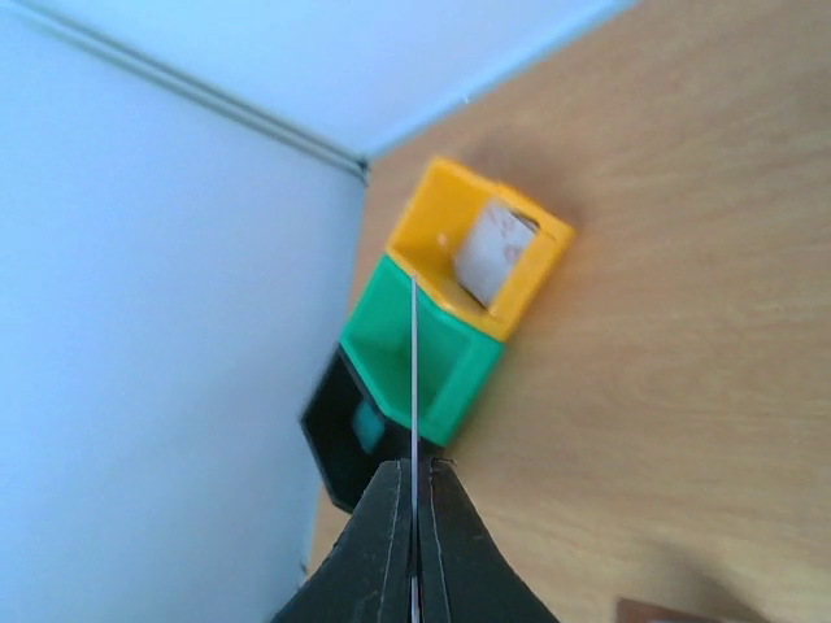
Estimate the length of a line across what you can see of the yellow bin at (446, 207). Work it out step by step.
True span ≈ 12.3 cm
Opposite edges: (436, 304), (509, 188)
Apparent span = √((509 - 436)² + (304 - 188)²) = 137 px
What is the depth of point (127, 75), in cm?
68.9
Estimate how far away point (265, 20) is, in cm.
59.9
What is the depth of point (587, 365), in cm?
42.7
